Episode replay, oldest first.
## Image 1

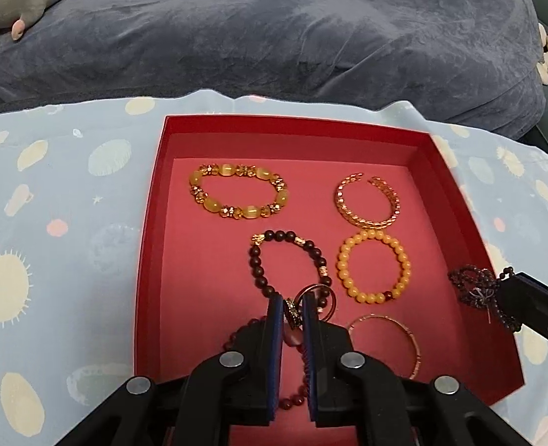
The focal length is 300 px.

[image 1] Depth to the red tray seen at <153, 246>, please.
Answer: 7.2 in.
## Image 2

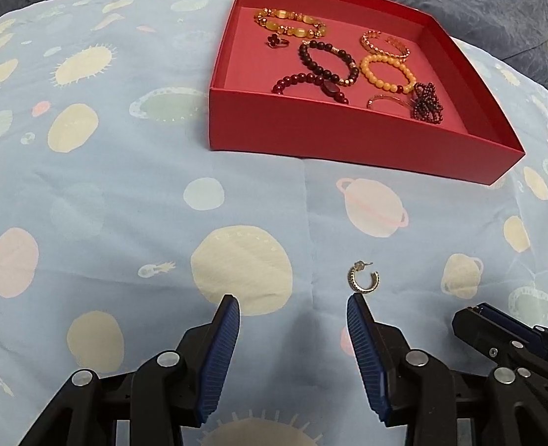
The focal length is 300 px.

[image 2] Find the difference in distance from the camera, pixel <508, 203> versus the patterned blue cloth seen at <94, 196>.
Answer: 2.1 in.
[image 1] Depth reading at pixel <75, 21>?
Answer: 20.8 in.
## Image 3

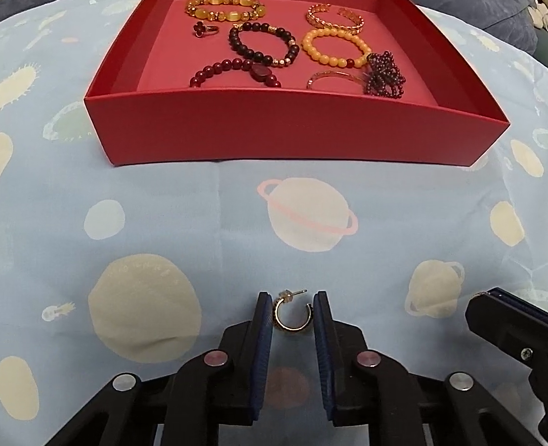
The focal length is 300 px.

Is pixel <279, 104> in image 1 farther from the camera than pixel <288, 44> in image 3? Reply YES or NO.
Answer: YES.
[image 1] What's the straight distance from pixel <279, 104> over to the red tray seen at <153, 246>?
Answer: 8.5 in.
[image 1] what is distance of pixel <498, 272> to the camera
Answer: 9.4 in.
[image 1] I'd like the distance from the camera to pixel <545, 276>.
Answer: 9.8 in.
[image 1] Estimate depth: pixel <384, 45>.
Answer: 26.0 in.
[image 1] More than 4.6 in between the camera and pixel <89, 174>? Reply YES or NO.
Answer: YES.
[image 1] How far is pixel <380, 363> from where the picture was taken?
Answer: 2.9 in.
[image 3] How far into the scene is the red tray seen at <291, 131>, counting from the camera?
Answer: 5.8 in.
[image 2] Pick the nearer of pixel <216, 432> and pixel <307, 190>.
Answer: Pixel <216, 432>.
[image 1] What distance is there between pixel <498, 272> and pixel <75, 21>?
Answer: 38.5 in.
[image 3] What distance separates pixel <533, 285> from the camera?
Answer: 5.9 in.
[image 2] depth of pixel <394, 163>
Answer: 7.9 in.
